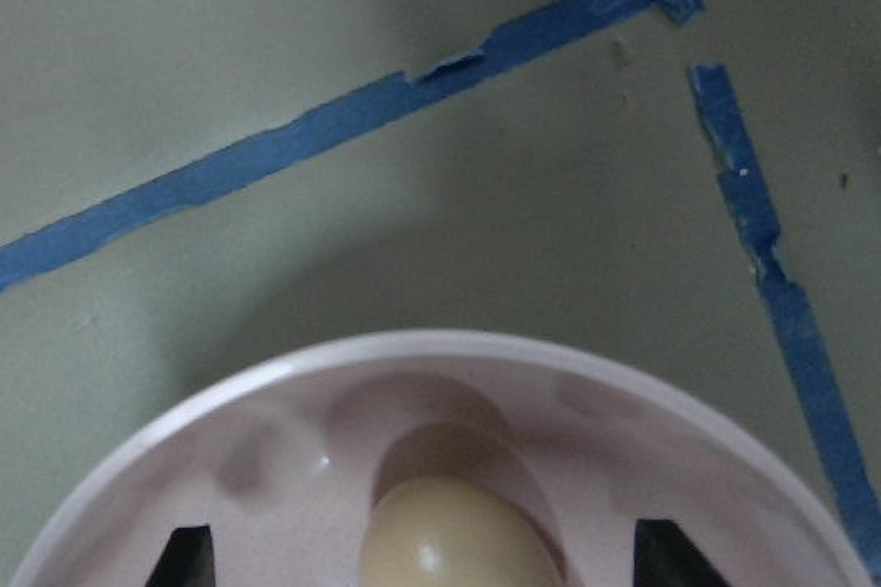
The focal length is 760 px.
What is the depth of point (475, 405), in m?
0.175
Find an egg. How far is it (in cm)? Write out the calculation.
Position in the image: (459, 576)
Edge pixels: (359, 573), (558, 573)
Apparent size = 558 - 359 = 199 px
True size ~ 4.3 cm
Depth = focal length * true size / apparent size = 760 * 4.3 / 199 = 16.4 cm
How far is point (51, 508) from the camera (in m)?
0.189
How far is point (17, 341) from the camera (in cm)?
18.3
